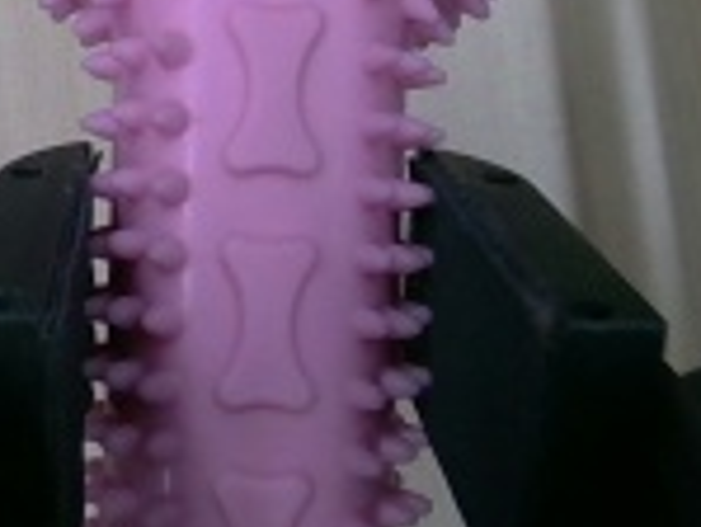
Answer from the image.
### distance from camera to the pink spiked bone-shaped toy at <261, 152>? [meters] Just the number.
0.085

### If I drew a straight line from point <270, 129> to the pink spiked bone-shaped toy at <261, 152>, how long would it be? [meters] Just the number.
0.002

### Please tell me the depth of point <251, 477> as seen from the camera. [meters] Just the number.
0.085

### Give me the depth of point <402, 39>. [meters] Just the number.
0.090

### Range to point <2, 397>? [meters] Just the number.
0.070

